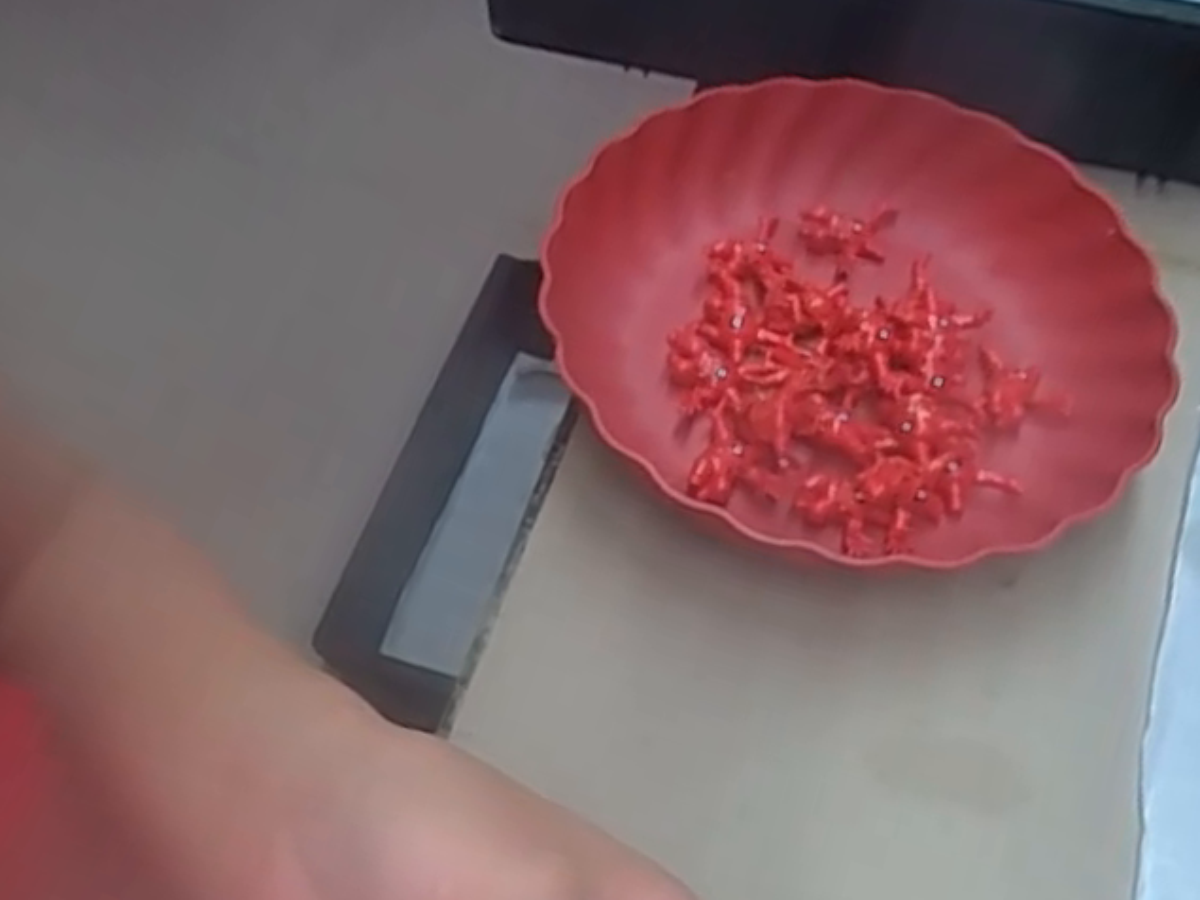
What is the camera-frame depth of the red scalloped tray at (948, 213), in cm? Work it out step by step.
Opposite edges: (538, 314), (1176, 314)
True size parallel to the image plane ≈ 26.5 cm
Size in the image = 1176 - 538 = 638 px
Focal length ≈ 1160 px
Distance from the camera = focal length × true size / size in the image = 1160 × 26.5 / 638 = 48.2 cm
